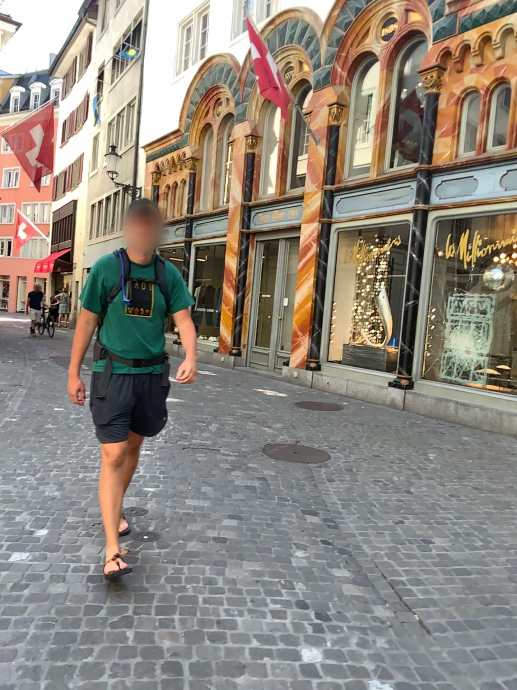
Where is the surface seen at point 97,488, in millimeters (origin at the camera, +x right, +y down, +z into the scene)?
(-1046, 931, 3691)

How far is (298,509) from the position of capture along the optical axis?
4.07 meters

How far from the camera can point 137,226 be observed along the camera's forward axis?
2.90 meters

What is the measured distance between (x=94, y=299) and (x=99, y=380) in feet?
1.40

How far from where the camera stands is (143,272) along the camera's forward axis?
3066mm

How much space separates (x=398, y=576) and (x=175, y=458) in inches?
93.9

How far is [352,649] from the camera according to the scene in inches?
95.0

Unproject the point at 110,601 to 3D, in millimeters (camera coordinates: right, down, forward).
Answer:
(-668, 1155, 2570)

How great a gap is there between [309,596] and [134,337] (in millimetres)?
1587

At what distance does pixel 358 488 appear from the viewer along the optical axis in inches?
185

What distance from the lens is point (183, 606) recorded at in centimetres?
258

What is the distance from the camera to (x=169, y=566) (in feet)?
9.68

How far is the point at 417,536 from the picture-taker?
3750 mm

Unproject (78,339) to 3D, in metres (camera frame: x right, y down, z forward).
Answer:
(-0.98, -0.02, 3.11)

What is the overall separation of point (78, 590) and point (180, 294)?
5.12 feet

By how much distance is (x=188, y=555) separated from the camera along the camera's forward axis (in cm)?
311

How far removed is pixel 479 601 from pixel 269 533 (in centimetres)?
124
